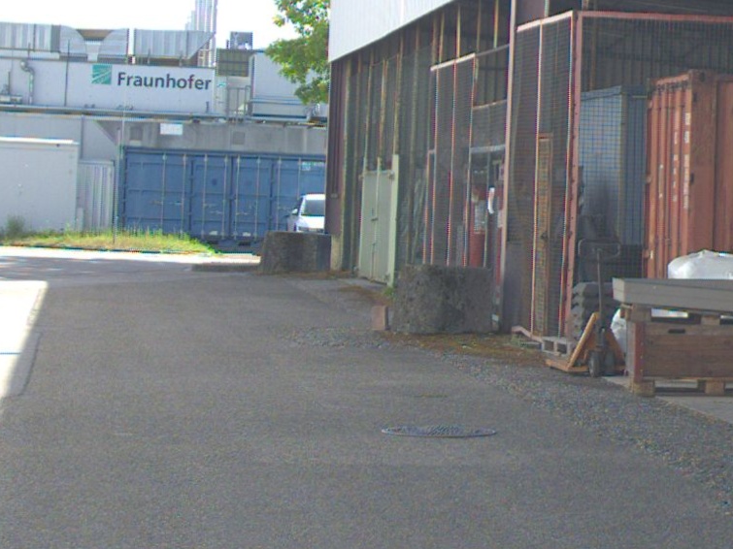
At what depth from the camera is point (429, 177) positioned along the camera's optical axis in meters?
51.4

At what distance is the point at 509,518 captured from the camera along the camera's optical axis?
1565 cm

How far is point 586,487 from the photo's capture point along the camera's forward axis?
17285 mm

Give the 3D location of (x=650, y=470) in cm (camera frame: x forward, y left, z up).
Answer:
(1831, -157, -108)

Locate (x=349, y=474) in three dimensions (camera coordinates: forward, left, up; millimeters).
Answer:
(17621, 91, -1051)

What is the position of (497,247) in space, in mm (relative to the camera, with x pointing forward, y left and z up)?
(41579, -1644, 329)

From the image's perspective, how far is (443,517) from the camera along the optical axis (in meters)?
15.6

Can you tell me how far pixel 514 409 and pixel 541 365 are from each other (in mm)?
5667

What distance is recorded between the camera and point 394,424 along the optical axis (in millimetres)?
21553

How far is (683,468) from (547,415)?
4.16 metres

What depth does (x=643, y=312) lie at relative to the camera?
2768 cm

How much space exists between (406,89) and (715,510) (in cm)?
3897

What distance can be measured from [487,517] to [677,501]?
4.48 ft

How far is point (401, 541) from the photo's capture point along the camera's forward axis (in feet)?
47.2

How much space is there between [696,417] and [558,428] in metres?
1.74

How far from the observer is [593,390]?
83.7 ft

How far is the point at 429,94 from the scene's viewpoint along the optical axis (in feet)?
169

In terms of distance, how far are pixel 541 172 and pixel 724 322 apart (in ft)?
32.6
